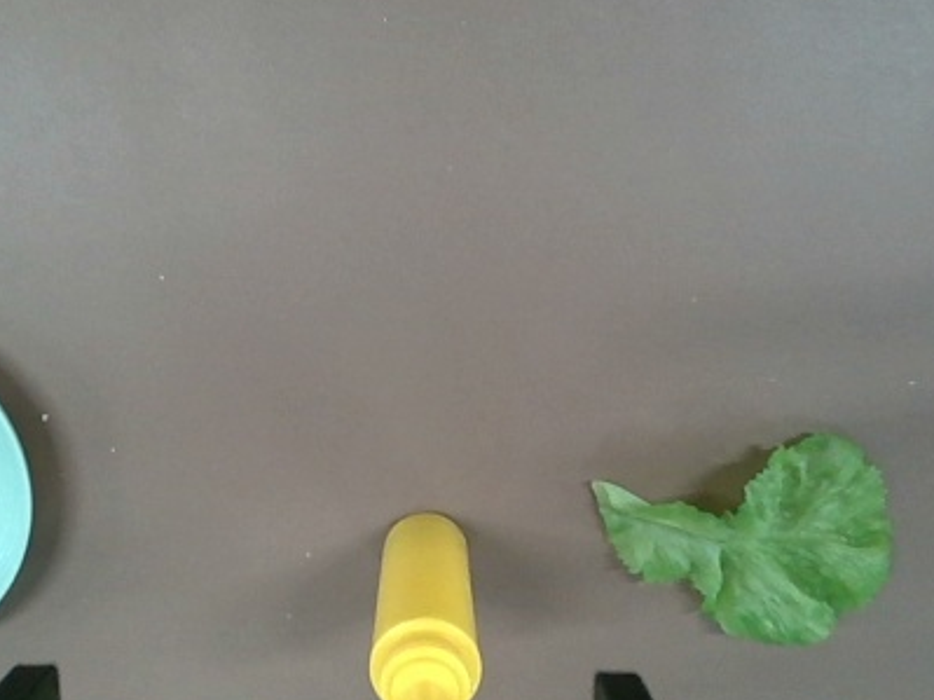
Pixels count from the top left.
> Does the yellow squeeze bottle lie to the left of the gripper? (yes/no)
no
> From the camera's view, to reach the yellow squeeze bottle, which way must the leaf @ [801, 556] travel horizontally?
left
